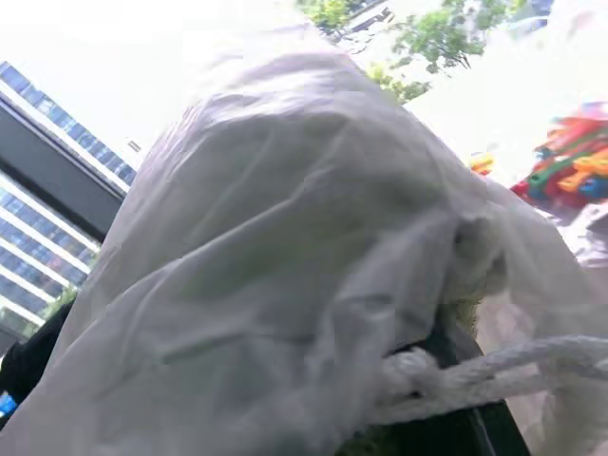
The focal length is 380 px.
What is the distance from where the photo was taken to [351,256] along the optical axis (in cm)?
7.6

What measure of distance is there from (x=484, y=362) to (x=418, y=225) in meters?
0.028

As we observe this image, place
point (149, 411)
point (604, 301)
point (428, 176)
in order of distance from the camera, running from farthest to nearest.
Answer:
point (604, 301) → point (428, 176) → point (149, 411)

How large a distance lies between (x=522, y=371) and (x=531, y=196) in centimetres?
24.7

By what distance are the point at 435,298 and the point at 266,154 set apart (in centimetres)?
5.2

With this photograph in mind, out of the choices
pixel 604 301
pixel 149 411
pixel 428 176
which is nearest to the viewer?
pixel 149 411

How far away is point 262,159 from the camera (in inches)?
3.67

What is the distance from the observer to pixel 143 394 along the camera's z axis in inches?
2.38

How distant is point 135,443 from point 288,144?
68 millimetres

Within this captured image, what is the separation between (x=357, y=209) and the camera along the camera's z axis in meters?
0.080

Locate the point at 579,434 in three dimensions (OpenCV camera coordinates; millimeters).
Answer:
(56, 41, 74)

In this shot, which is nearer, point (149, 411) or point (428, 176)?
point (149, 411)

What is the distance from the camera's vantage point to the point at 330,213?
7.9 cm

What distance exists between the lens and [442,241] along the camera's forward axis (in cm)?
7.5

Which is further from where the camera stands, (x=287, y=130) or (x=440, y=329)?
(x=287, y=130)

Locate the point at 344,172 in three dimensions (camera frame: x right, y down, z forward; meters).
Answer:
(0.010, -0.012, 0.082)

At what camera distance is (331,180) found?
0.267 ft

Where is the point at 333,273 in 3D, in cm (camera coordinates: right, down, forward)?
(0.7, 0.9, 7.4)

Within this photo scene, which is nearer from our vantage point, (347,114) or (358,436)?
(358,436)

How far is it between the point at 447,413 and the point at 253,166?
0.219 ft

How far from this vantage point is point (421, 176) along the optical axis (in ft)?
0.272

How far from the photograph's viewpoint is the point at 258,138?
0.096 meters
